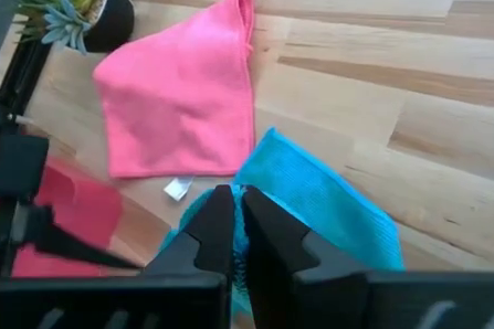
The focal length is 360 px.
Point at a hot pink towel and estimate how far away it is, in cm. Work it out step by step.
Position in the image: (171, 80)
Opposite edges: (173, 26), (177, 175)
Apparent size = √((177 − 173)² + (175 − 26)²) = 149 px
Physical size ≈ 15.8 cm
Depth = focal length × physical size / apparent size = 360 × 15.8 / 149 = 38.2 cm
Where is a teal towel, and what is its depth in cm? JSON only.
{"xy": [364, 220], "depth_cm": 24.4}
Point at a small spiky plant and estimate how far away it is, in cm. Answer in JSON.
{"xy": [59, 6], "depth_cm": 40.0}
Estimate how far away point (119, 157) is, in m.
0.397
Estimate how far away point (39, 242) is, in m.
0.212
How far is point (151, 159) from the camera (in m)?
0.378
